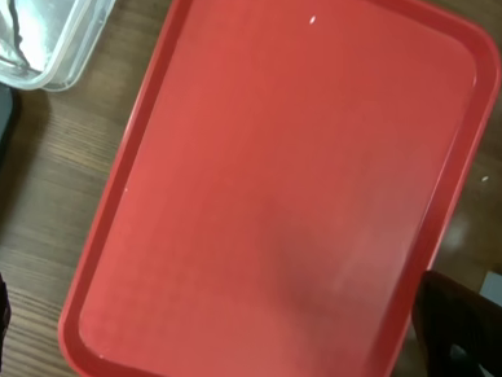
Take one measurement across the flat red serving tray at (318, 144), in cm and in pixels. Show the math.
True size ≈ 29.9 cm
Edges: (124, 136), (436, 251)
Apparent size = √((436 - 124)² + (251 - 136)²) = 333 px
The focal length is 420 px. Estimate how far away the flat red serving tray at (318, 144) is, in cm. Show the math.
Depth = focal length · true size / apparent size = 420 · 29.9 / 333 = 37.7 cm
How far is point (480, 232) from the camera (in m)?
0.401
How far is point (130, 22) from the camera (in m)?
0.359
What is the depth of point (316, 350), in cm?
39.0
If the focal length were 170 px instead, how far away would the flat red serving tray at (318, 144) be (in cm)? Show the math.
Depth = focal length · true size / apparent size = 170 · 29.9 / 333 = 15.3 cm
